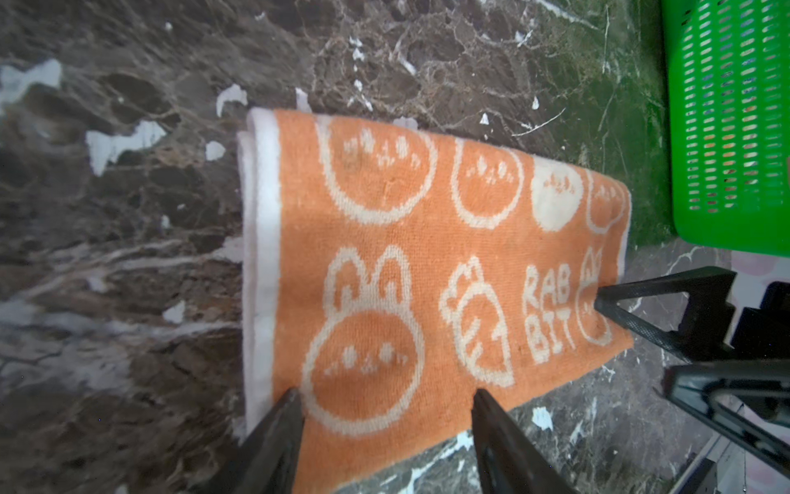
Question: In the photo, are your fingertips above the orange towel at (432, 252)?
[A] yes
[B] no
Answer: [B] no

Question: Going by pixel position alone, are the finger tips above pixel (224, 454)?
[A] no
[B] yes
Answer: [B] yes

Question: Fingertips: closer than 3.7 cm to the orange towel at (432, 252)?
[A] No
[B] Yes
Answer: [A] No

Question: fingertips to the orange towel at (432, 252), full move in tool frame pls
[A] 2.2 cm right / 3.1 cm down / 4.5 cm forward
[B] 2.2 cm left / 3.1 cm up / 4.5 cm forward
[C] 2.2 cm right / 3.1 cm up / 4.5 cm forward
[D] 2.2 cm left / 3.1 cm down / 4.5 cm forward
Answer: [C] 2.2 cm right / 3.1 cm up / 4.5 cm forward

